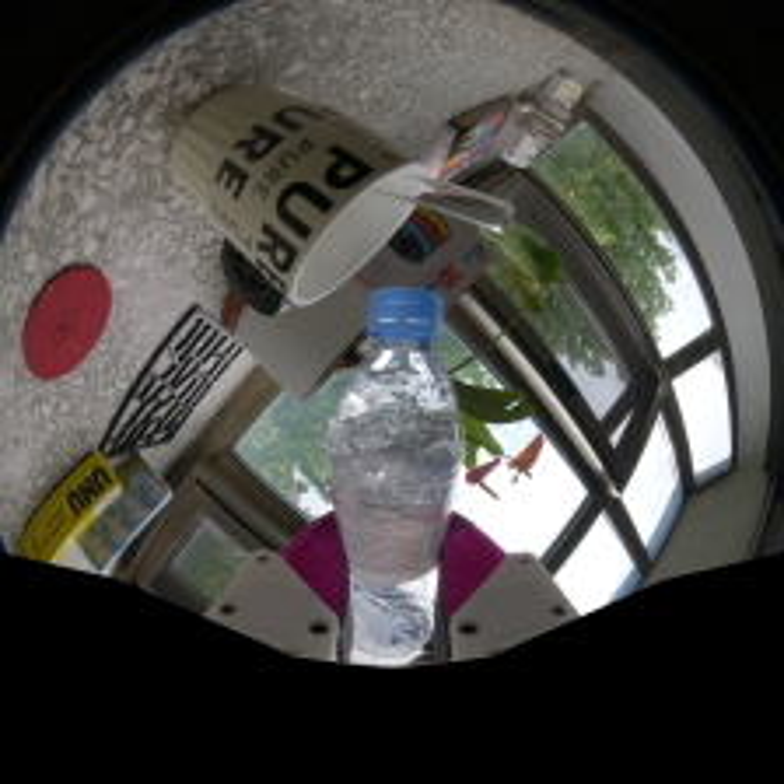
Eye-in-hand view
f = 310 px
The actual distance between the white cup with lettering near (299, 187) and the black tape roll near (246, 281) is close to 104mm.
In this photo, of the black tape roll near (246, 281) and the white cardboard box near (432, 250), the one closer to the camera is the black tape roll.
